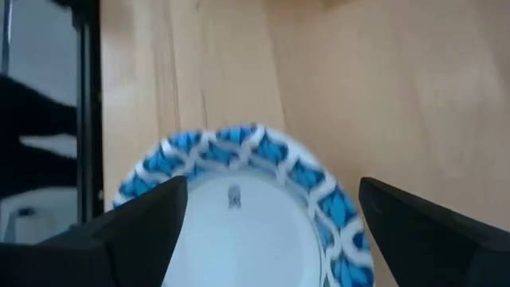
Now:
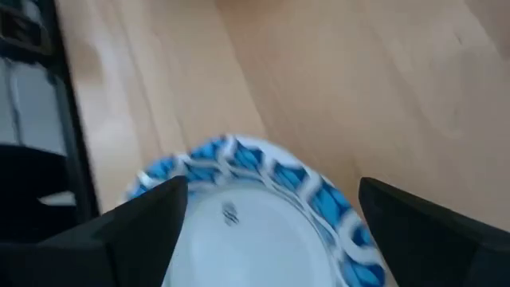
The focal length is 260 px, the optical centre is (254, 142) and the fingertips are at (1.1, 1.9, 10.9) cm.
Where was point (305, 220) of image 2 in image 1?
[305, 217]
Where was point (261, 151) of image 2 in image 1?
[287, 147]
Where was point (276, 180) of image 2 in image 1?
[291, 176]
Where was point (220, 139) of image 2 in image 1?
[250, 127]
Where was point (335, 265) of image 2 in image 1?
[326, 262]
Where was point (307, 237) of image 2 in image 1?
[304, 232]
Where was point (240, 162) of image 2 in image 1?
[263, 152]
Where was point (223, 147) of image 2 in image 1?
[251, 136]
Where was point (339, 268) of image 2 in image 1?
[331, 265]
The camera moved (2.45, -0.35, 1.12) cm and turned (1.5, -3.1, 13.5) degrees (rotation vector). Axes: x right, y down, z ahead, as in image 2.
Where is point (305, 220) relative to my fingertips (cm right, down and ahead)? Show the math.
Same point in image 1: (305, 217)
Lens distortion: small
Corrected for the turn = (305, 217) rotated by (-1.5, 3.1, -13.5) degrees = (337, 209)
Disparity in x = 337 - 305 = 32 px
Pixels from centre = 337 - 254 = 83 px
Depth = (focal length * move right - pixels from centre * move ahead) / disparity = (260 * 2.45 - 83 * 1.12) / 32 = (637 - 92.96) / 32 = 544.04 / 32 = 17.0 cm
Right of the camera = (x - centre x) * depth / focal length = (305 - 254) * 17.0 / 260 = 3.3 cm
Down from the camera = (y - centre y) * depth / focal length = (220 - 142) * 17.0 / 260 = 5.1 cm
From the fingertips = (right, down, depth) - fingertips = (3.3, 5.1, 17.0) - (1.1, 1.9, 10.9) = (2.2, 3.2, 6.1) cm
Would closing now pinch that exact spot? no
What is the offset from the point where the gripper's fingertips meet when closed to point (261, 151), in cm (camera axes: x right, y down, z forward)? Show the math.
Same point in image 1: (287, 147)
Lens distortion: small
Corrected for the turn = (287, 147) rotated by (-1.5, 3.1, -13.5) degrees = (302, 144)
Disparity in x = 302 - 261 = 41 px
Pixels from centre = 302 - 254 = 48 px
Depth = (focal length * move right - pixels from centre * move ahead) / disparity = (260 * 2.45 - 48 * 1.12) / 41 = (637 - 53.76) / 41 = 583.24 / 41 = 14.2 cm
Right of the camera = (x - centre x) * depth / focal length = (261 - 254) * 14.2 / 260 = 0.4 cm
Down from the camera = (y - centre y) * depth / focal length = (151 - 142) * 14.2 / 260 = 0.5 cm
From the fingertips = (right, down, depth) - fingertips = (0.4, 0.5, 14.2) - (1.1, 1.9, 10.9) = (-0.7, -1.4, 3.3) cm
Would closing now pinch that exact spot? no
